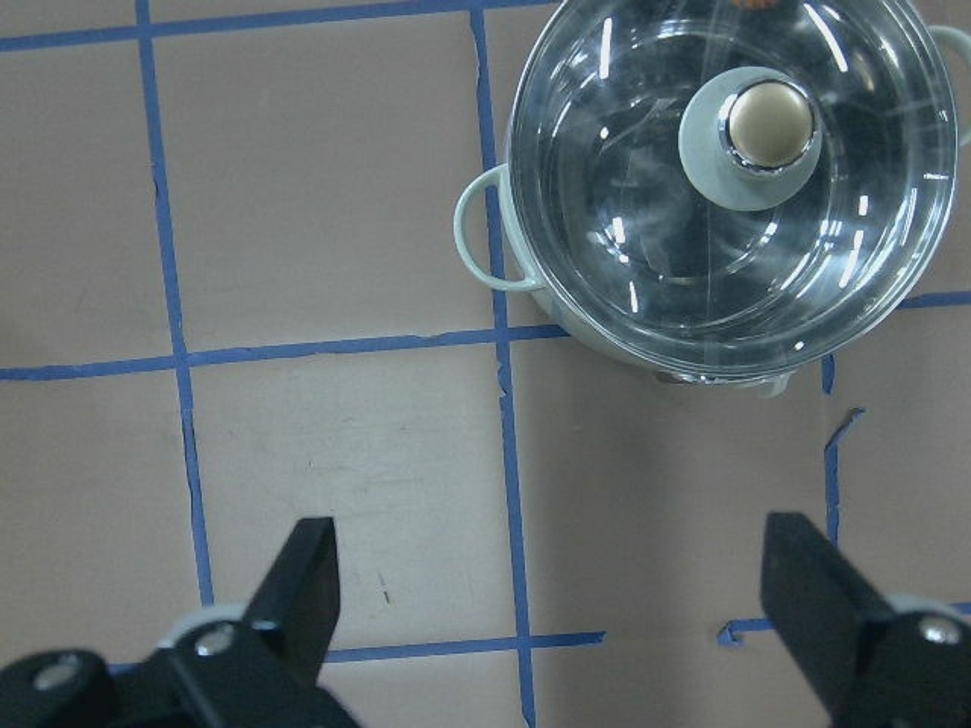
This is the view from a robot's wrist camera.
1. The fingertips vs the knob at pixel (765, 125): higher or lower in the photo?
lower
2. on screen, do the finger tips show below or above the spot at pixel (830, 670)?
above
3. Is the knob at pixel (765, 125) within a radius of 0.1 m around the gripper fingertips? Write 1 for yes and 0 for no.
0
